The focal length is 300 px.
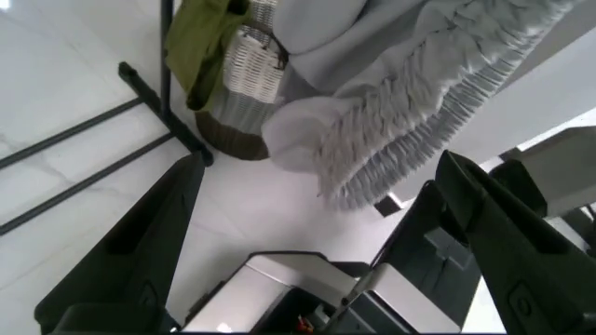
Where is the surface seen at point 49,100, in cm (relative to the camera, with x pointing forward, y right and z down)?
(80.9, -68.6, -19.0)

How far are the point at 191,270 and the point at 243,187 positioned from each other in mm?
275

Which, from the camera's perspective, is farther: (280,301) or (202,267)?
(202,267)

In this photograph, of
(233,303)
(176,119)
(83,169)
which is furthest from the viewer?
(176,119)

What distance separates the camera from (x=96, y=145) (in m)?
0.805

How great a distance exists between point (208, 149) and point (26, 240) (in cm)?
47.8

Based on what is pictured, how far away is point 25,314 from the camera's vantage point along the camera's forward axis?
24.31 inches

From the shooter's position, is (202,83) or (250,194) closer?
(202,83)

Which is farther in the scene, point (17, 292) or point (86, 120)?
point (86, 120)

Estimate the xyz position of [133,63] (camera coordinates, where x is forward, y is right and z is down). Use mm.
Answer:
(952, -533, -339)

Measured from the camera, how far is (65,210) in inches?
28.31

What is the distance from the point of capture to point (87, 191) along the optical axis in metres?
0.754

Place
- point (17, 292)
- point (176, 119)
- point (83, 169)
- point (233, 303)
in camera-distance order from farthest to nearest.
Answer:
point (176, 119), point (83, 169), point (17, 292), point (233, 303)

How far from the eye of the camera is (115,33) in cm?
97.5

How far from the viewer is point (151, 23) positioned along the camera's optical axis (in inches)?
41.17

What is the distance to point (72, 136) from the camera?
79.0cm

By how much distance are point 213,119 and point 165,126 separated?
0.214 m

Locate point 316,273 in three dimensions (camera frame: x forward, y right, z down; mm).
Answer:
(618, 34, 214)

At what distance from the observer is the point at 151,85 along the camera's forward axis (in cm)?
94.0

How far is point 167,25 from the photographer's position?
1.971 ft

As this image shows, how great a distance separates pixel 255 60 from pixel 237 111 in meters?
0.177

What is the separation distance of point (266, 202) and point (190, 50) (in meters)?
0.519

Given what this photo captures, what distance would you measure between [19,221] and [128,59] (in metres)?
0.556
